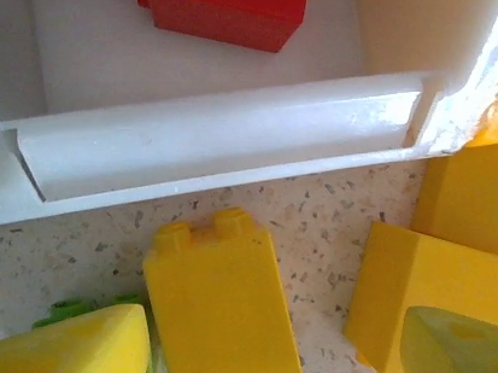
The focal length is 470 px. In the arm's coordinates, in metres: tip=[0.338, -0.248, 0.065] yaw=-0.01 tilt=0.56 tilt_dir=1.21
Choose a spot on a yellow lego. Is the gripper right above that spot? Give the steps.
Yellow lego: pixel (220, 309)
Spot straight below the gripper: (256, 302)
Error right in the image ≈ -0.009 m
Error up in the image ≈ -0.001 m
Image right, in the arm's axes = (cos(yaw), sin(yaw)) = (cos(-0.01), sin(-0.01)) = (1.000, -0.010)
Image up, in the arm's axes = (-sin(yaw), cos(yaw)) = (0.010, 1.000)
Move = error right × image right + error up × image up = -0.009 × (1.000, -0.010) + (-0.001) × (0.010, 1.000) = (-0.009, -0.001) m
Target = tip + move = (0.338, -0.248) + (-0.009, -0.001) = (0.329, -0.249) m
Length of the move = √((-0.009)² + (-0.001)²) = 0.009 m
Lined up (within 0.02 m)? 0.009 < 0.02, so yes
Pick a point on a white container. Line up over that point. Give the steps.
White container: pixel (220, 128)
Spot straight below the gripper: (256, 302)
Error right in the image ≈ -0.010 m
Error up in the image ≈ 0.041 m
Image right, in the arm's axes = (cos(yaw), sin(yaw)) = (cos(-0.01), sin(-0.01)) = (1.000, -0.010)
Image up, in the arm's axes = (-sin(yaw), cos(yaw)) = (0.010, 1.000)
Move = error right × image right + error up × image up = -0.010 × (1.000, -0.010) + 0.041 × (0.010, 1.000) = (-0.010, 0.041) m
Target = tip + move = (0.338, -0.248) + (-0.010, 0.041) = (0.328, -0.207) m
Length of the move = √((-0.010)² + 0.041²) = 0.042 m
Lined up to begin with (within 0.02 m)? 0.042 ≥ 0.02, so no
